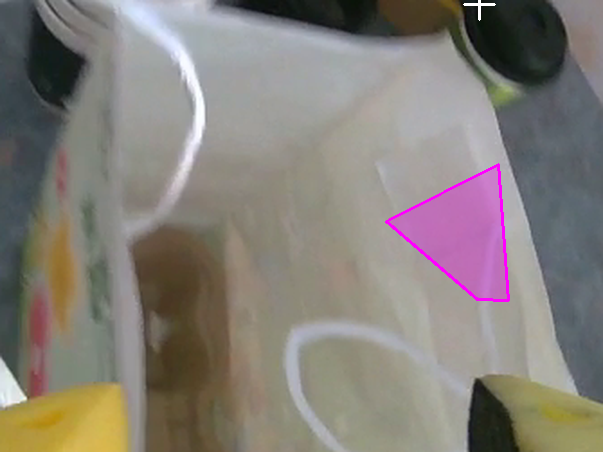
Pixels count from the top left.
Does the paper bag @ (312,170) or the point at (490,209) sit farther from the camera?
The paper bag @ (312,170).
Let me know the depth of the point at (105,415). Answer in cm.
8.8 centimetres.
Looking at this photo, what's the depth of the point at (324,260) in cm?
32.0 centimetres.
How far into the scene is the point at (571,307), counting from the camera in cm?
59.8 centimetres.
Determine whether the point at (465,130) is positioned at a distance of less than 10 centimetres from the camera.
No.
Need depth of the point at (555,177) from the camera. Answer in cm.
64.2 centimetres.
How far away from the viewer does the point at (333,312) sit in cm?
31.9 centimetres.
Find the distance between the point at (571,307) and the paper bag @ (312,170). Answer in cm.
36.5 centimetres.
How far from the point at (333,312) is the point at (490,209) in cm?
10.6 centimetres.
